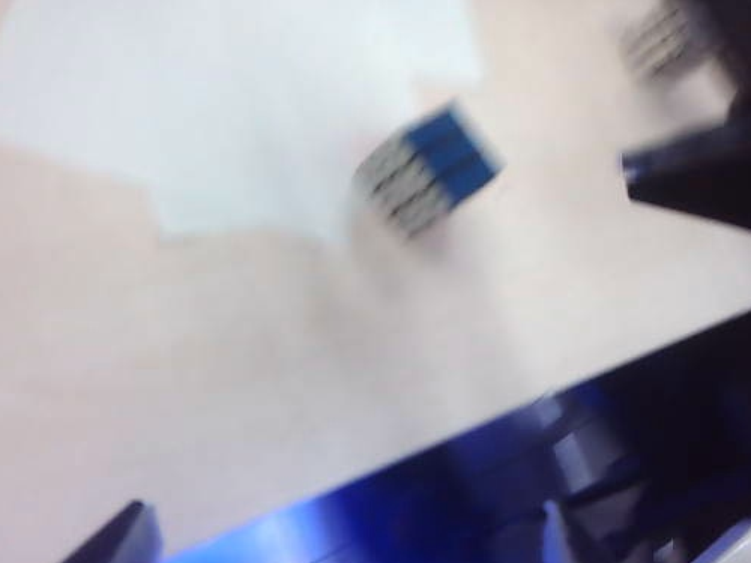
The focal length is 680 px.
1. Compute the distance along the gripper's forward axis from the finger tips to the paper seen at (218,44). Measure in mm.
369 mm
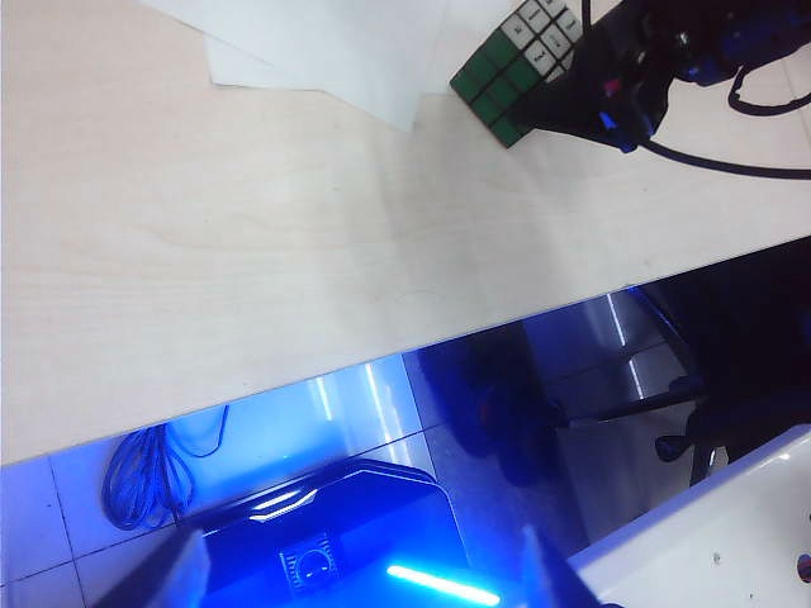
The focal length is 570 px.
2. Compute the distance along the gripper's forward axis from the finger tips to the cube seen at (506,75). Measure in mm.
302 mm
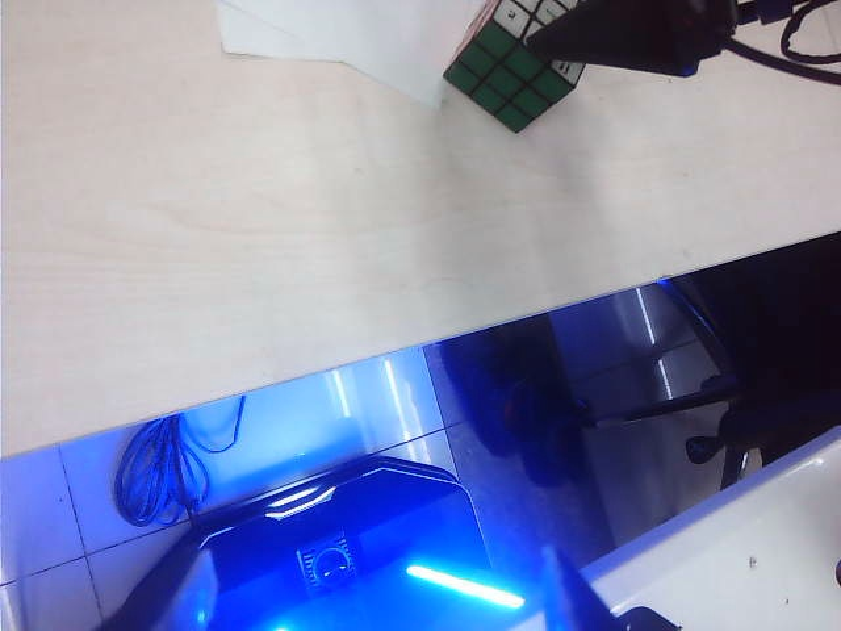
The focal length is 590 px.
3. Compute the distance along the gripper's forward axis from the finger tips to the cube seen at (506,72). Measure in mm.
285 mm
